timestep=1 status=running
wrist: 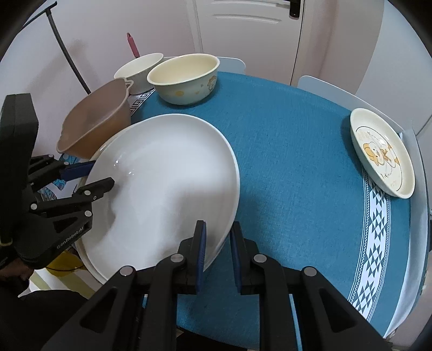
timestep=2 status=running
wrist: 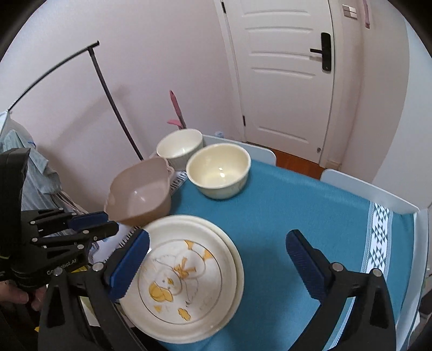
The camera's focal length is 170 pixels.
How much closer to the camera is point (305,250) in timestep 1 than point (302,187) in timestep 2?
6 inches
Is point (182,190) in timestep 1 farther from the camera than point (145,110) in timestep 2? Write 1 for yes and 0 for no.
0
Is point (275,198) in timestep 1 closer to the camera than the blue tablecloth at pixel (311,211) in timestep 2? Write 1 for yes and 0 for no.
1
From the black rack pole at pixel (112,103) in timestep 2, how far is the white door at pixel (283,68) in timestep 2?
about 47 inches
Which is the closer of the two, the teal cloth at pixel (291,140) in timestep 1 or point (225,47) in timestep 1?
the teal cloth at pixel (291,140) in timestep 1
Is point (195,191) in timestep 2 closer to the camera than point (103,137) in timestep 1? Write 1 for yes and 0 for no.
0
